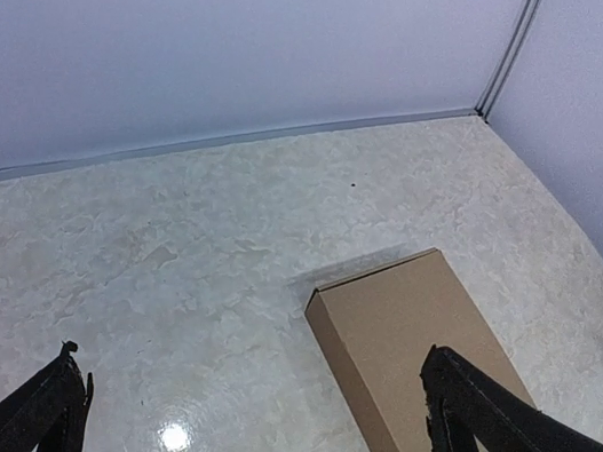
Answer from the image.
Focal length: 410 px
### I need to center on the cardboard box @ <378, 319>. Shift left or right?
right

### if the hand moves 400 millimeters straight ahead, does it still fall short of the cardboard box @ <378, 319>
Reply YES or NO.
NO

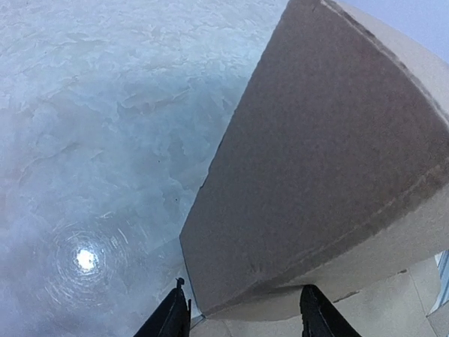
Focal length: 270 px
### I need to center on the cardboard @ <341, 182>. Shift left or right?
right

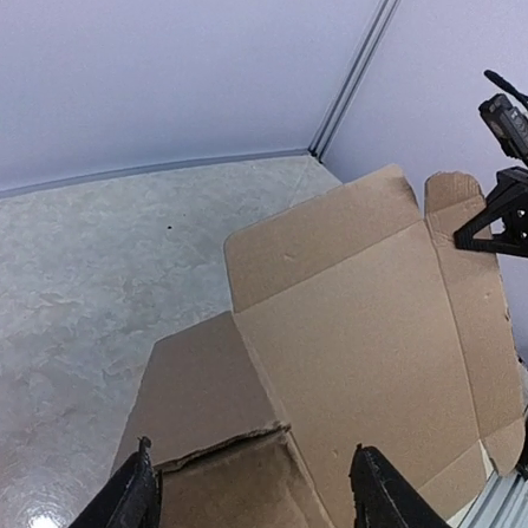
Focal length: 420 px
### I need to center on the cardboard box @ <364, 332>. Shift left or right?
right

